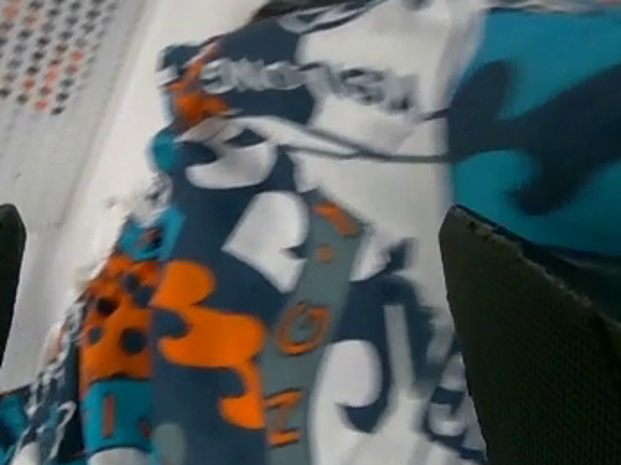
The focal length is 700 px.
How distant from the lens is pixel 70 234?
20.23 inches

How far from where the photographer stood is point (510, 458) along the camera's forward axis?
117mm

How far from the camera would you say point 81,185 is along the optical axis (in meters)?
0.527

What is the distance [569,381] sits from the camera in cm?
9.5

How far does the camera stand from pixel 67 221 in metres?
0.530

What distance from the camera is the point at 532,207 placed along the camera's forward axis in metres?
0.159

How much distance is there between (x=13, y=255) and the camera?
12.9 cm

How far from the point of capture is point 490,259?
0.400ft

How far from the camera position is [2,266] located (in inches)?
4.81
